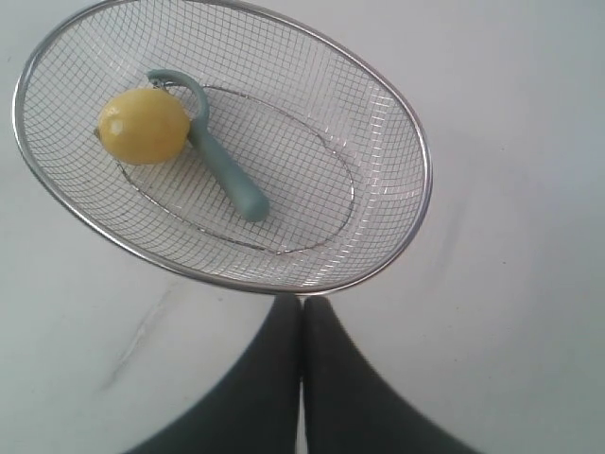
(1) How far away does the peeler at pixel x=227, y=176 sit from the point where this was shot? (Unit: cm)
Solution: Approximately 36.6 cm.
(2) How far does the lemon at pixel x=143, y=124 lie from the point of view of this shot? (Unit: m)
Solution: It's about 0.335 m away.
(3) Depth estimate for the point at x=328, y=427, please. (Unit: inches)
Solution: About 2.5 in from the camera.
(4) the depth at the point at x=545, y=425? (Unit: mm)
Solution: Roughly 333 mm from the viewpoint.
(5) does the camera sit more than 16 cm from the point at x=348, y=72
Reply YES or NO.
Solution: YES
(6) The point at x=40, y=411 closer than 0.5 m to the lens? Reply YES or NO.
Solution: YES
